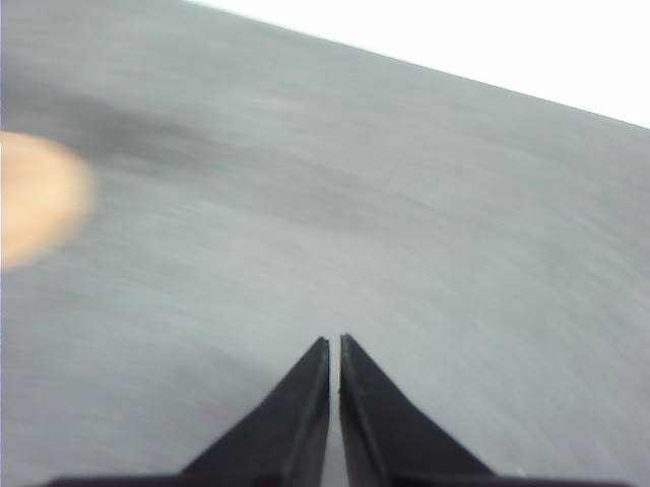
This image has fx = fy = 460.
What's the length of the vector from pixel <328, 32> to pixel <419, 229> in cm?
Answer:
36.1 cm
is pixel <68, 114> further away than 55 cm from cam
Answer:
no
Which is the more distant of pixel <328, 32> and pixel <419, 229>?
Answer:
pixel <328, 32>
is the camera less than 20 cm away from pixel <159, 322>
Answer:
no
the depth at pixel <629, 200> in cm?
Answer:
51.1 cm
Ranking pixel <61, 367> and pixel <153, 281> by distance from the camera, which comes out farther?
Answer:
pixel <153, 281>
